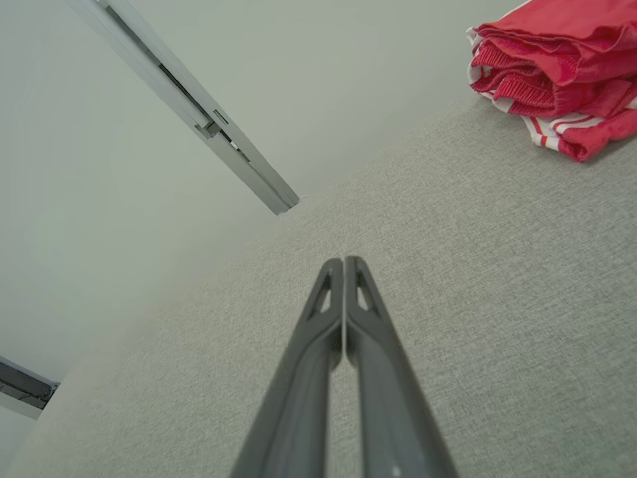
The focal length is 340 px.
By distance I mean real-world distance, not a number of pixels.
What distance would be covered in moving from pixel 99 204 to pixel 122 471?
66.9cm

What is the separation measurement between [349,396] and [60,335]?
3.766ft

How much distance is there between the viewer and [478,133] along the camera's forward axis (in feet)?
1.003

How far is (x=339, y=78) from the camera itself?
668mm

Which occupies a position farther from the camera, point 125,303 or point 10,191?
point 125,303

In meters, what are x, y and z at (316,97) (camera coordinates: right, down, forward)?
(-0.004, -0.283, 0.688)

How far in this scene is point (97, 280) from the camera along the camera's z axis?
0.920 meters

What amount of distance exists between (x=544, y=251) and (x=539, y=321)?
44mm

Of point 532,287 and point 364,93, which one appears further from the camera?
point 364,93

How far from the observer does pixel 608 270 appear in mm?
161

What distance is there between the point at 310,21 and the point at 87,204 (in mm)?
632

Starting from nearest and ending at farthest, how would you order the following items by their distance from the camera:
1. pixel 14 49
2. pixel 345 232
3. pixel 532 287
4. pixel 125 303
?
1. pixel 532 287
2. pixel 345 232
3. pixel 14 49
4. pixel 125 303

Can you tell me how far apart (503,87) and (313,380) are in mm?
289

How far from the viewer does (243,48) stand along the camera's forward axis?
0.635 m

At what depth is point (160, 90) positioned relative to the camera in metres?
0.673

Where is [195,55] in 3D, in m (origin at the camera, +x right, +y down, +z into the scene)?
(-0.229, -0.342, 0.640)

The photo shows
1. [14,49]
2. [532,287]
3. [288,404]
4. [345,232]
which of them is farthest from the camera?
[14,49]

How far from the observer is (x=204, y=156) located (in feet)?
2.462

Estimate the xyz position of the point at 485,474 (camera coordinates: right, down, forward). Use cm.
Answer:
(7.2, 10.2, 14.2)

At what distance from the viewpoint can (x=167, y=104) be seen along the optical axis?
68.8cm

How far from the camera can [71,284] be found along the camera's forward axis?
0.923 metres

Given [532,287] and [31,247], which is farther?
[31,247]

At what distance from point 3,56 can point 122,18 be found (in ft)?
0.794
